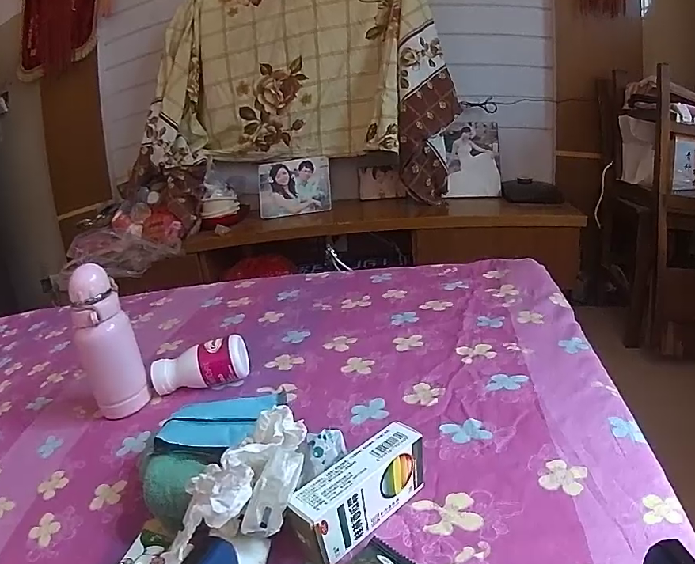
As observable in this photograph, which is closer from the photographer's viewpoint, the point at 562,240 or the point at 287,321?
the point at 287,321

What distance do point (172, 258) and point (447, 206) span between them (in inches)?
36.06

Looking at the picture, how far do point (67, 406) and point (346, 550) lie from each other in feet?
1.460

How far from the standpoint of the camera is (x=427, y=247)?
150.5cm

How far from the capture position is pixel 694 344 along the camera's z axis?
3.938 feet

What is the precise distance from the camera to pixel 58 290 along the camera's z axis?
2053 millimetres

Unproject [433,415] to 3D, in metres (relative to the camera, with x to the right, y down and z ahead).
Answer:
(0.076, 0.119, 0.418)

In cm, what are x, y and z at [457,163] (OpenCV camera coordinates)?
(37.2, -43.5, 168.2)

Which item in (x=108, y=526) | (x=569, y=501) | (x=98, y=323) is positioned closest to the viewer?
(x=569, y=501)

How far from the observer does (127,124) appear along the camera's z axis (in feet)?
5.814

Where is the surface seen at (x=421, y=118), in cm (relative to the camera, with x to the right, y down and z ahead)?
(20.9, -52.1, 146.0)

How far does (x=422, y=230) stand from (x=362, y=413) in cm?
111.9

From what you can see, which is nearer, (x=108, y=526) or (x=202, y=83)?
(x=108, y=526)

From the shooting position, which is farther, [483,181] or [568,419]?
[483,181]

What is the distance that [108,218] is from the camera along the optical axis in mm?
1647

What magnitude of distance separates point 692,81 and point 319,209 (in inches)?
58.14

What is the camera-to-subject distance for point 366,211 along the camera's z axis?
5.282ft

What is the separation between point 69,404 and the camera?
541 mm

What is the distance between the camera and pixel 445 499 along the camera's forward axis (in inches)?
12.38

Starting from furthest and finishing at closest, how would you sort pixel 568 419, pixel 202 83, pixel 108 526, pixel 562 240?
pixel 202 83, pixel 562 240, pixel 568 419, pixel 108 526

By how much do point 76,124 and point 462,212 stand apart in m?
1.629

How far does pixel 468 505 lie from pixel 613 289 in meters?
1.583

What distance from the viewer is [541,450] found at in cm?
34.9
